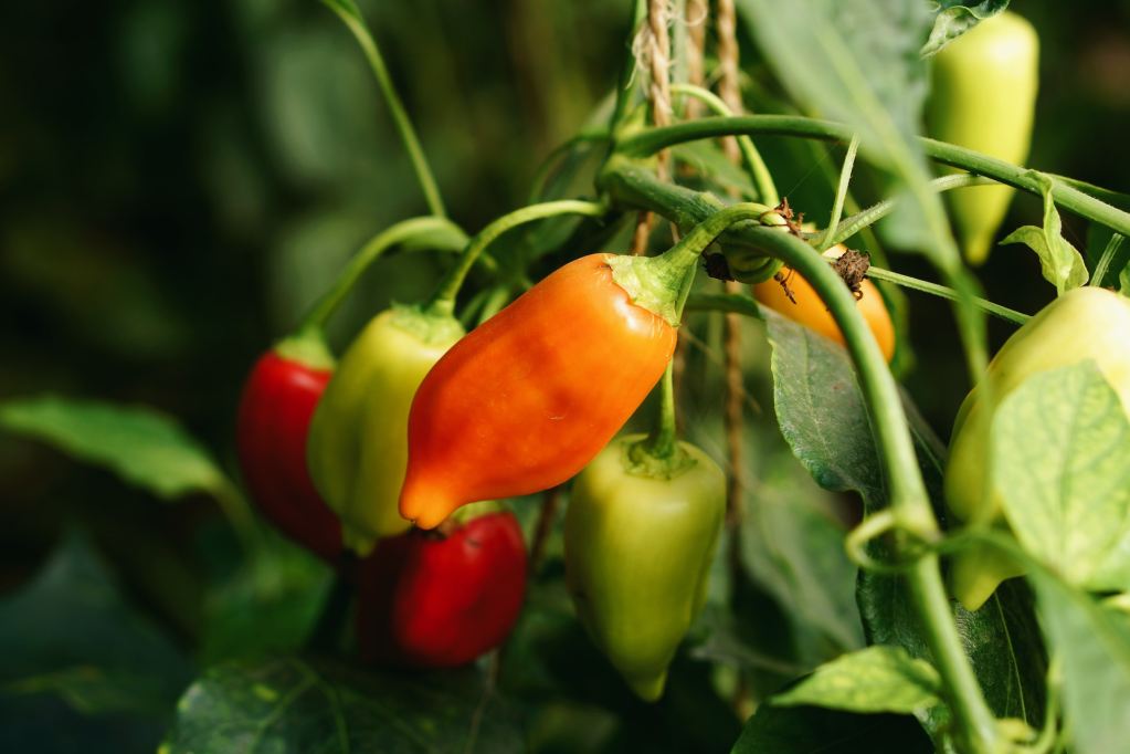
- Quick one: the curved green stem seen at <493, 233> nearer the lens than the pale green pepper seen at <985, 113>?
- Yes
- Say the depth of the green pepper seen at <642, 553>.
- Approximately 18.8 inches
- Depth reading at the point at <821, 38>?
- Approximately 14.1 inches
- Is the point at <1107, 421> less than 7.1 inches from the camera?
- No
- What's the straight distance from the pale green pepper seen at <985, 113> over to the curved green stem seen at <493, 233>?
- Approximately 9.5 inches
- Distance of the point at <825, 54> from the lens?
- Approximately 14.1 inches
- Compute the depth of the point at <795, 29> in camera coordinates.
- Approximately 14.0 inches
